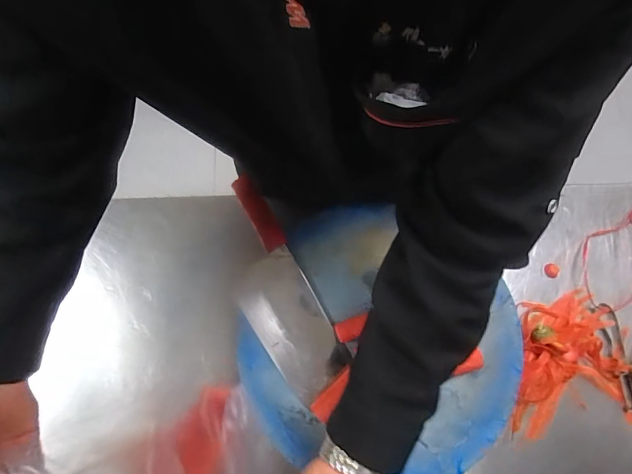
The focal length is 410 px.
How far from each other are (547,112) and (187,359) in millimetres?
593

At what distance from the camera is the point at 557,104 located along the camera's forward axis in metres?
0.262

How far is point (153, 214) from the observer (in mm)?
698

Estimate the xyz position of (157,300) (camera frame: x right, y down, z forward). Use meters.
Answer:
(-0.262, 0.104, 0.679)

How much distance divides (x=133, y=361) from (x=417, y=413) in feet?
1.612

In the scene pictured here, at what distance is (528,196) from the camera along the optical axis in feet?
1.013

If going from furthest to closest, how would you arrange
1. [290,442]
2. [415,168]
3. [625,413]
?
[625,413] → [290,442] → [415,168]

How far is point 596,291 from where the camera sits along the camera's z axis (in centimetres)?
67.7

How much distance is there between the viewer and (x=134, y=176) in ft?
1.679

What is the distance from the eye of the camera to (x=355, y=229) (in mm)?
623

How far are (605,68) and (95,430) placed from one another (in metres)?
0.766

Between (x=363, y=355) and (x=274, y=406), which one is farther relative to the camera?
(x=274, y=406)

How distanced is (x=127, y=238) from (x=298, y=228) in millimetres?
299

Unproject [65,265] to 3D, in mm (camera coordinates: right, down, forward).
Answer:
(-253, 29, 415)

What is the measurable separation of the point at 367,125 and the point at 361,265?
1.004 ft

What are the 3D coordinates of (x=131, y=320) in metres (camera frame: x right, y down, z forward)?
(-0.306, 0.139, 0.682)

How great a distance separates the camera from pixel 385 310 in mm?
367

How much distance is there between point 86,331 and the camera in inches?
26.91

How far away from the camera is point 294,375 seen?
59.8 centimetres

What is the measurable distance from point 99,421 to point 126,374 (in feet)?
0.258

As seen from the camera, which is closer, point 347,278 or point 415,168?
point 415,168

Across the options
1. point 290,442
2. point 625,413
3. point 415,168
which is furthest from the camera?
point 625,413

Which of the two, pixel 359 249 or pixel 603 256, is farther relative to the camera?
pixel 603 256
